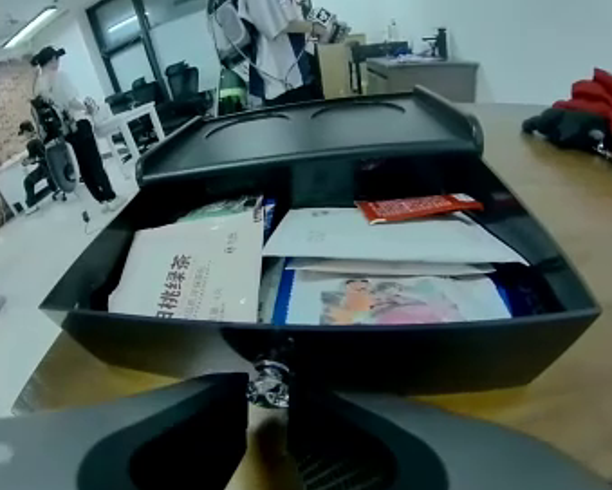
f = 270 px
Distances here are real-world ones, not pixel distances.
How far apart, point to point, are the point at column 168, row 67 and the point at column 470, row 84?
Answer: 3.24m
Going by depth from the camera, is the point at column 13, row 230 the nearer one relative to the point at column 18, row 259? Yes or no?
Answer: No
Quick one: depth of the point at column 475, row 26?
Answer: 1.02m
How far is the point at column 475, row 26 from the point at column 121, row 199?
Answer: 2.91m
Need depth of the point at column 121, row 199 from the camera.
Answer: 2.23m
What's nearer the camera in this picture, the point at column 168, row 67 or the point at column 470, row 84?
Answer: The point at column 470, row 84
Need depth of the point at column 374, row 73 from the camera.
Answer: 1.56m
